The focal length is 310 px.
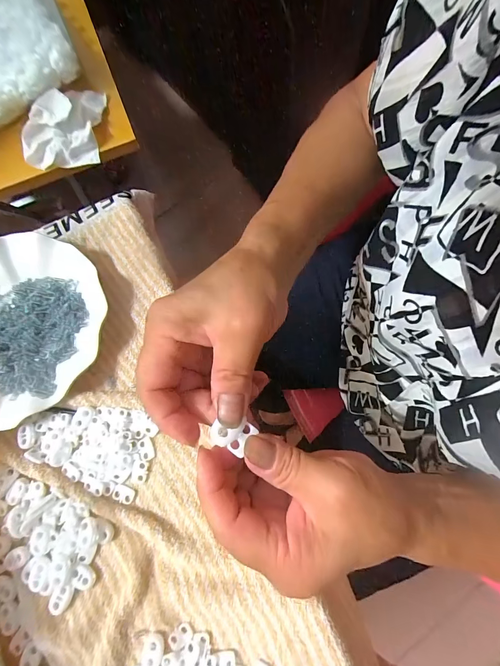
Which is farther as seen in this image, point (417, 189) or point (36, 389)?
point (36, 389)

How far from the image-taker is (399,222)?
20.2 centimetres

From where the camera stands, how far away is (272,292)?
6.51 inches

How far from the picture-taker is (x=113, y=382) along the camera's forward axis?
295 mm

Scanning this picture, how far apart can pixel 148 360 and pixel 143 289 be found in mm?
175

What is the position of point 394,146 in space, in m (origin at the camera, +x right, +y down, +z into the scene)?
(0.104, -0.134, 0.220)

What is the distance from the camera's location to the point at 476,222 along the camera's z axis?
6.12 inches

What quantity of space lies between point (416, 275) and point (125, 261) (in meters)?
0.277

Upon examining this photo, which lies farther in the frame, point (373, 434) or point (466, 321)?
point (373, 434)

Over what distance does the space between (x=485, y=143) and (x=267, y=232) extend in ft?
0.383

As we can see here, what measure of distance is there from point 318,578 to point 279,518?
3.0cm

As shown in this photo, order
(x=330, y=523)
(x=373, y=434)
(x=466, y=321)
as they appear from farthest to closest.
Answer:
(x=373, y=434)
(x=466, y=321)
(x=330, y=523)

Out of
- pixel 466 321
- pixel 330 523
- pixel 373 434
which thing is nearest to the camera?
pixel 330 523

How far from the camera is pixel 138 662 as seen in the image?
233mm

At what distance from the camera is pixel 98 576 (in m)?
0.251

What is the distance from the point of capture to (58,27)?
36.6 centimetres

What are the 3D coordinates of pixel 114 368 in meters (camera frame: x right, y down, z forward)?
(-0.131, 0.035, 0.297)

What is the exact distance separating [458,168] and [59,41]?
0.470 metres

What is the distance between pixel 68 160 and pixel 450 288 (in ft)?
1.412

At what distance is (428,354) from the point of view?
0.209 m

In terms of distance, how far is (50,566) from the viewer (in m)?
0.246

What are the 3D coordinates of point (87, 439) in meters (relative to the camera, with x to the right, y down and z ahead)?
(-0.146, 0.096, 0.277)

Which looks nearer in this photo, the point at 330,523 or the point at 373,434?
the point at 330,523
